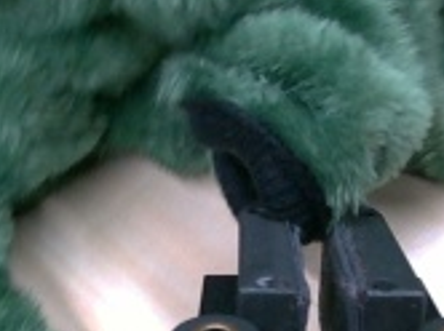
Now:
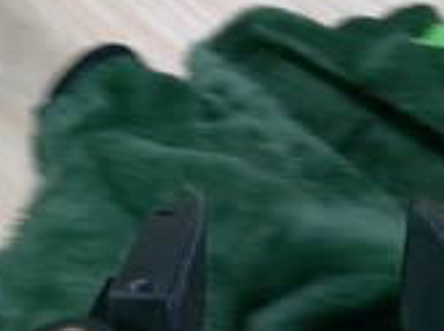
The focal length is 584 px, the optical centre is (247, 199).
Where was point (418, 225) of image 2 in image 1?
on the gripper
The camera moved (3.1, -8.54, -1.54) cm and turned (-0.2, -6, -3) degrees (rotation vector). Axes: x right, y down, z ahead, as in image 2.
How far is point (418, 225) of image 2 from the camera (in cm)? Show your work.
Match in image 1: it moves with the camera, so can't triangulate
Depth ~ 9.1 cm
